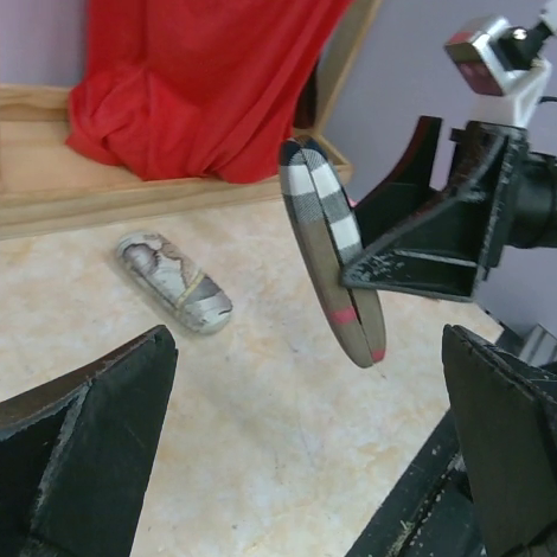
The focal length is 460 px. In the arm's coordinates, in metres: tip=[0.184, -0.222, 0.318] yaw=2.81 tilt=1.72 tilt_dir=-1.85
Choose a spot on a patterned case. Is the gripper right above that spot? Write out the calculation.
Patterned case: at (166, 274)
Where the gripper would land: below the image
Gap right in the image ≈ -0.071 m
Gap up in the image ≈ 0.284 m
Image right, in the arm's axes = (cos(yaw), sin(yaw)) = (cos(2.81), sin(2.81)) = (-0.946, 0.326)
Image up, in the arm's axes = (-sin(yaw), cos(yaw)) = (-0.326, -0.946)
Move = gap right × image right + gap up × image up = -0.071 × (-0.946, 0.326) + 0.284 × (-0.326, -0.946) = (-0.025, -0.292) m
Goal = tip + move = (0.184, -0.222) + (-0.025, -0.292) = (0.159, -0.514) m
Length of the move = √((-0.025)² + (-0.292)²) = 0.293 m
Lined up (within 0.02 m)? 0.293 ≥ 0.02, so no
